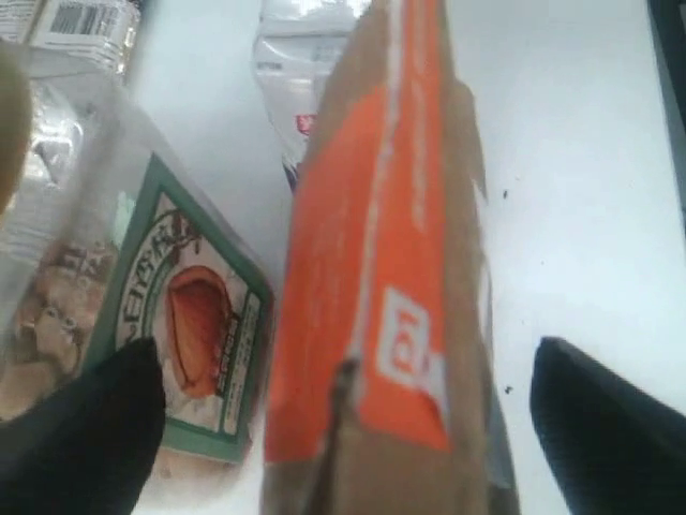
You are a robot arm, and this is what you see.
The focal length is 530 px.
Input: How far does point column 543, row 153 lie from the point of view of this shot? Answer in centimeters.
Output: 24.4 cm
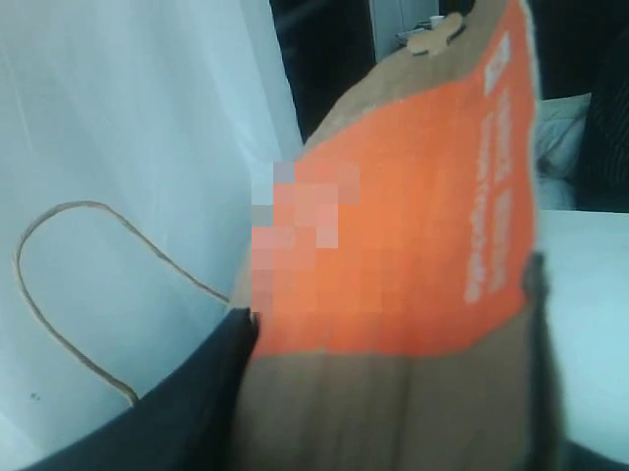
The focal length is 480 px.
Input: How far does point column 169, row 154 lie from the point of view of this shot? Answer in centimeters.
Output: 61.5 cm
